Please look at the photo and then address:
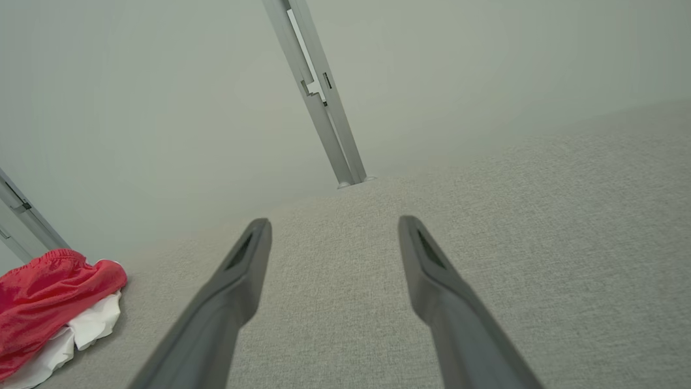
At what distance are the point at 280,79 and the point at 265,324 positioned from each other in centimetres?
56.8

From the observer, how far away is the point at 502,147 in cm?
43.7

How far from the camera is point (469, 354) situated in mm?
66

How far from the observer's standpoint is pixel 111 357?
0.323 meters

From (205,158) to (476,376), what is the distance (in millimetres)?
863

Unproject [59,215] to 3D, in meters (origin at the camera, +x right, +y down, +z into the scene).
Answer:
(-0.923, 0.066, 0.963)

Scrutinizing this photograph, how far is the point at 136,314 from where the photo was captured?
376mm

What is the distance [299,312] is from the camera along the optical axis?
0.940 ft

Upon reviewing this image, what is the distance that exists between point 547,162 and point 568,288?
186mm

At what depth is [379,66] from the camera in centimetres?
67.5

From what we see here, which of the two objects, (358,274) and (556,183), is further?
(556,183)

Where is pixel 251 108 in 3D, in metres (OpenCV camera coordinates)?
(-0.219, -0.202, 0.747)

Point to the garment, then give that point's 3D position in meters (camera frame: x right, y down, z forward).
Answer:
[17,314], at (-0.358, 0.131, 0.315)

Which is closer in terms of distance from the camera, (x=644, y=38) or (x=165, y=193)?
(x=644, y=38)

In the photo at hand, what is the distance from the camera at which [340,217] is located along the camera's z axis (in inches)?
16.05

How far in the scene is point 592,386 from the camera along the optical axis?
0.176 m

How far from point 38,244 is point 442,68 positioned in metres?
1.307

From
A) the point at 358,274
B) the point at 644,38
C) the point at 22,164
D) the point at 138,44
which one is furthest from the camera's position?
the point at 22,164
